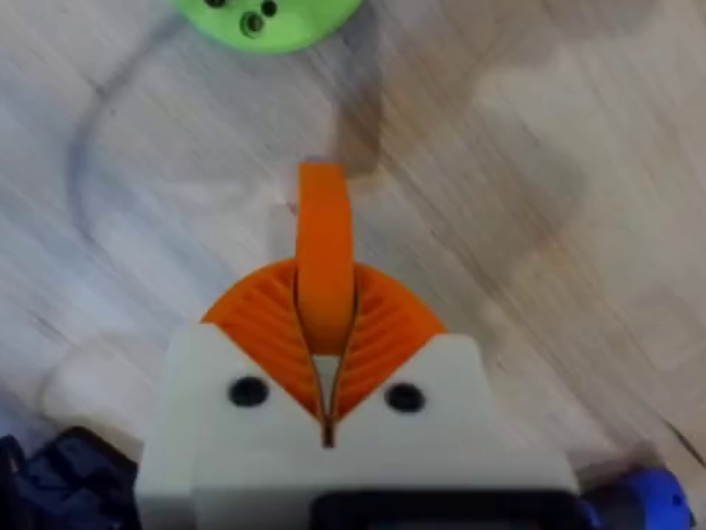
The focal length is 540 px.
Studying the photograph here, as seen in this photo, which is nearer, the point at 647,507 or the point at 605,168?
the point at 605,168

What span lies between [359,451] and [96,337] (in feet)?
0.742

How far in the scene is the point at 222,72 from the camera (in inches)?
9.11

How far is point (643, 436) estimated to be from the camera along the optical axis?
0.342 m

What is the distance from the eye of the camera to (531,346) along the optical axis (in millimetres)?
308

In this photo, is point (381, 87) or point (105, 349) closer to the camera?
point (381, 87)

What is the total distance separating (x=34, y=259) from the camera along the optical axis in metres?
0.269

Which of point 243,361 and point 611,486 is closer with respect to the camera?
point 243,361

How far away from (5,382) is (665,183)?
1.214 ft

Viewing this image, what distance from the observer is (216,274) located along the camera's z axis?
278 mm

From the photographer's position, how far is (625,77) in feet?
0.795

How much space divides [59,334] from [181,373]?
19.1 cm

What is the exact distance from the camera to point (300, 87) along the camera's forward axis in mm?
236

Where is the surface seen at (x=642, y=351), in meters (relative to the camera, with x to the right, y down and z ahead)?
(0.160, 0.048, 0.313)

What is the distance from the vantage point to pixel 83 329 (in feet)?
0.949

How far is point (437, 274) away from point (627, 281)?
0.099 m

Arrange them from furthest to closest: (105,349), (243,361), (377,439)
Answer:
(105,349)
(243,361)
(377,439)

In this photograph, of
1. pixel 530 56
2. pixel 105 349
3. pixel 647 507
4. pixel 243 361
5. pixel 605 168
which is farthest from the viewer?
pixel 647 507

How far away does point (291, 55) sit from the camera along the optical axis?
229 mm

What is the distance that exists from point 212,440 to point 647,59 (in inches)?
9.24

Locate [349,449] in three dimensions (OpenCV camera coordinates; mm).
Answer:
(-1, 40, 119)

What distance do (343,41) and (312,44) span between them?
13 mm

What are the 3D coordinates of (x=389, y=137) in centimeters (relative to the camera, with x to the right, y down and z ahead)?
(1.6, -5.9, 24.9)
